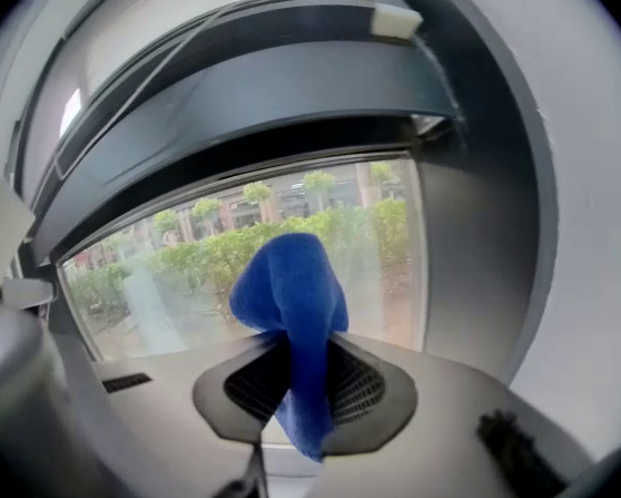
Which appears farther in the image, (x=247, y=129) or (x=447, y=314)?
(x=447, y=314)

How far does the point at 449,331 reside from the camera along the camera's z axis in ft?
0.460

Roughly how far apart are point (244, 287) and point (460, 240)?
0.176 meters

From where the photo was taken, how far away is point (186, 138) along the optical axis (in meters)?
0.077

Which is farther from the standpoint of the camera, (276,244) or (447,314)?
(447,314)

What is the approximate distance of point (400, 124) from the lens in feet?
0.394

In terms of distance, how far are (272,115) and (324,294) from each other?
10.5cm

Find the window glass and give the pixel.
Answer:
(175, 280)

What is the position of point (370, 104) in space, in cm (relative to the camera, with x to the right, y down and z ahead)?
(3.4, -8.4, 7.6)

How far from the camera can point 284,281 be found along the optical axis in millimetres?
95

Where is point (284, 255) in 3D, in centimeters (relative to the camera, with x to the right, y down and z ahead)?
(-1.6, 0.4, 9.9)

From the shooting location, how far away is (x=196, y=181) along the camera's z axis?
130mm

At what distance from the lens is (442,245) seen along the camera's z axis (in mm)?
138

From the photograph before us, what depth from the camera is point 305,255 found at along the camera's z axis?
9.8cm

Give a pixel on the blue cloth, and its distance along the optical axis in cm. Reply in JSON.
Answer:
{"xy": [292, 295], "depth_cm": 9.2}

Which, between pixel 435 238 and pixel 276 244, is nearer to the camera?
pixel 276 244

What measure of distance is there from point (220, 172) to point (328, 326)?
0.481 feet

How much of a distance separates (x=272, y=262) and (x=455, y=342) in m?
0.200

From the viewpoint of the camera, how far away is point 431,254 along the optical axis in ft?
0.509
